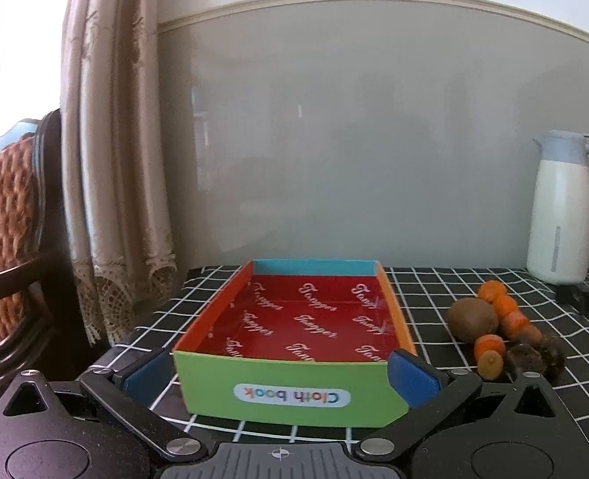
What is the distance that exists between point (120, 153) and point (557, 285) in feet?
2.772

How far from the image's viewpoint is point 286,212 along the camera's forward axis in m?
0.630

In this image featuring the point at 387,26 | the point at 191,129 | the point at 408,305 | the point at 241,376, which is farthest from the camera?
the point at 191,129

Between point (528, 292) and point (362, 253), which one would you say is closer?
point (528, 292)

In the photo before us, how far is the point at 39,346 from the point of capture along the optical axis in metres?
0.516

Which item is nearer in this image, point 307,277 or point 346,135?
point 307,277

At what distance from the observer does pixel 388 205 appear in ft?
1.944

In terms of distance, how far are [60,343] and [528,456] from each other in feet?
2.551

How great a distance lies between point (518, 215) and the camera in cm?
54.3

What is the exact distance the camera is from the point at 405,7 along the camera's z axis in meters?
0.512

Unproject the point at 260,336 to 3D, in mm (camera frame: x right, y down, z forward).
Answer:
(-37, 105, 347)

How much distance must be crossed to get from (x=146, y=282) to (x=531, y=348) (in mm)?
657

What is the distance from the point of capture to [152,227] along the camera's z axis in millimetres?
607

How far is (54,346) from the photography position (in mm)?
545

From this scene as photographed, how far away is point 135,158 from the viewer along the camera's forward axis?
1.926ft

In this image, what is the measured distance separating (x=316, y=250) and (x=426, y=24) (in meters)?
0.514

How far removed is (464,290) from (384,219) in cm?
20.3

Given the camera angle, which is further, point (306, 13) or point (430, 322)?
point (306, 13)

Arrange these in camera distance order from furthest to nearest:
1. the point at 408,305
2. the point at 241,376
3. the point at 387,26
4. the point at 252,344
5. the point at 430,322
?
the point at 387,26, the point at 408,305, the point at 430,322, the point at 252,344, the point at 241,376

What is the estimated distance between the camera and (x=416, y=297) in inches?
17.57

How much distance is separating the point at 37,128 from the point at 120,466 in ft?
2.664

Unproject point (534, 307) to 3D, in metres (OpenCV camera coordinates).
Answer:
(0.346, 0.087, 0.375)

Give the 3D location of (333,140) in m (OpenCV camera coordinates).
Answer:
(0.073, -0.183, 0.591)
